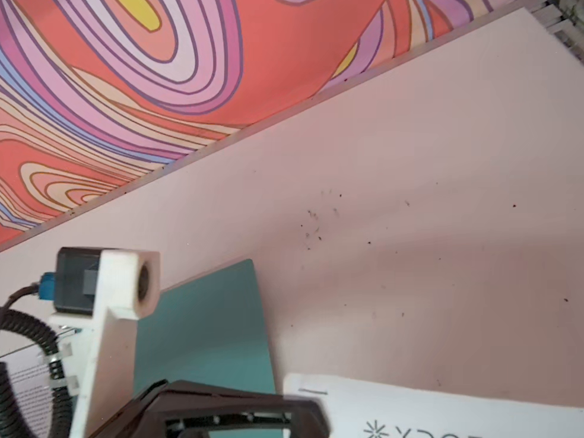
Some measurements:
Input: What's nearer the camera in this picture, the surface at x=250, y=337 or the surface at x=238, y=213?
a: the surface at x=250, y=337 b: the surface at x=238, y=213
Output: a
Input: What's nearer the camera in this picture, the surface at x=92, y=340 or the surface at x=245, y=143?
a: the surface at x=245, y=143 b: the surface at x=92, y=340
Output: b
Input: What's nearer the camera in this picture, the surface at x=450, y=162 or the surface at x=365, y=88?
a: the surface at x=365, y=88 b: the surface at x=450, y=162
Output: b
Input: How far off is the surface at x=267, y=218 from the surface at x=245, y=143?
a: 64mm b: 128mm c: 32mm
Output: b
Input: Give me the range from the camera to the surface at x=267, y=218.
a: 152mm b: 276mm c: 499mm
Output: c
Input: Could you tell me how far apart the surface at x=450, y=162 and the surface at x=250, y=337 really are?
a: 275mm b: 394mm c: 191mm d: 565mm
Output: a
Input: how far the surface at x=92, y=340 from the surface at x=365, y=88
a: 458mm b: 246mm
Output: a
